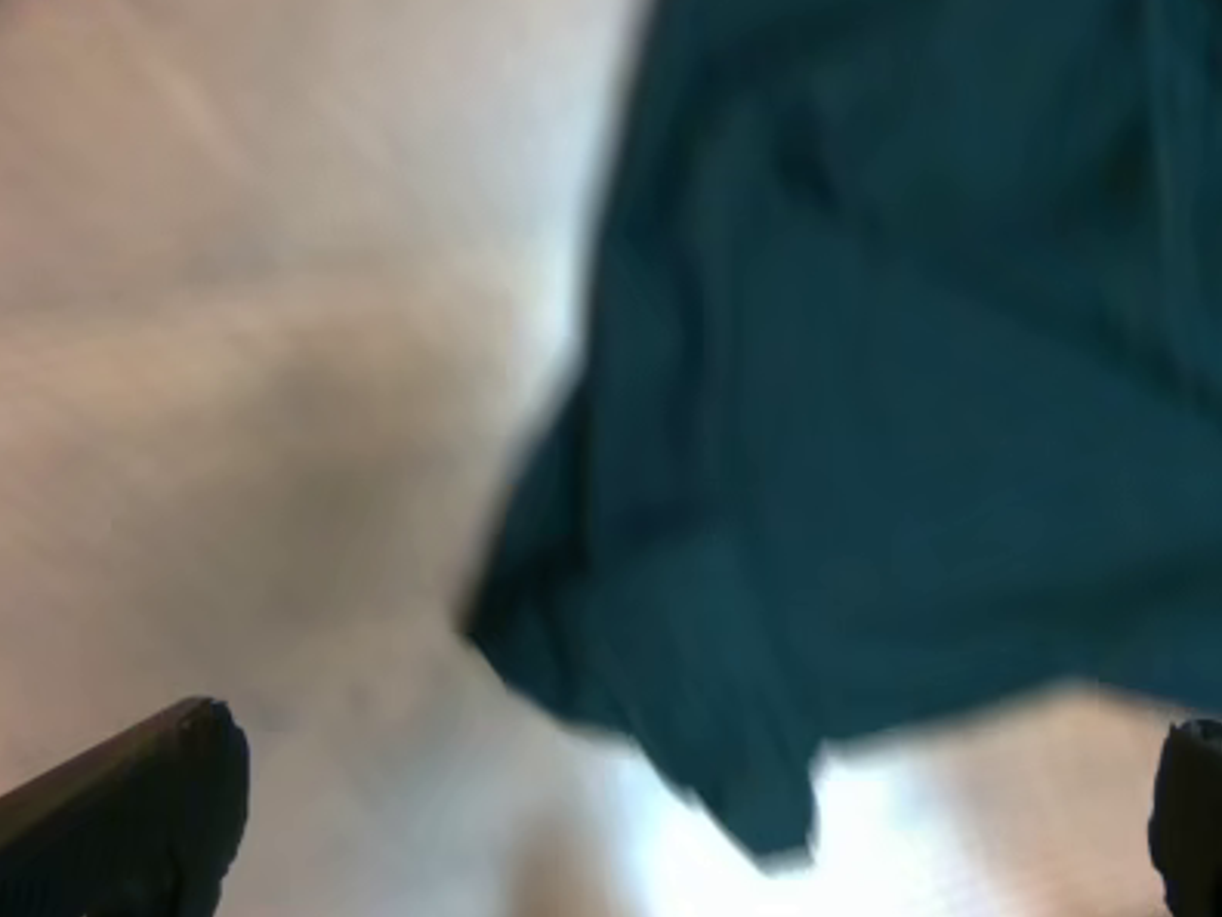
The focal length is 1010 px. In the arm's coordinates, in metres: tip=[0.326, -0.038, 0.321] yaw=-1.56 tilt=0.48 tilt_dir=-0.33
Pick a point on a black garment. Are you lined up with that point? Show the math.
Black garment: at (989, 443)
Going straight down, the gripper lands at: (569, 477)
Gap right in the picture ≈ 0.181 m
Gap up in the picture ≈ 0.015 m
Picture right, in the arm's axes = (cos(yaw), sin(yaw)) = (cos(-1.56), sin(-1.56)) = (0.011, -1.000)
Picture up, in the arm's axes = (-sin(yaw), cos(yaw)) = (1.000, 0.011)
Move = gap right · picture right + gap up · picture up = 0.181 · (0.011, -1.000) + 0.015 · (1.000, 0.011) = (0.017, -0.181) m
Goal = tip + move = (0.326, -0.038) + (0.017, -0.181) = (0.343, -0.219) m
Distance to move = √(0.017² + (-0.181)²) = 0.182 m
Lined up (within 0.02 m)? 0.182 ≥ 0.02, so no
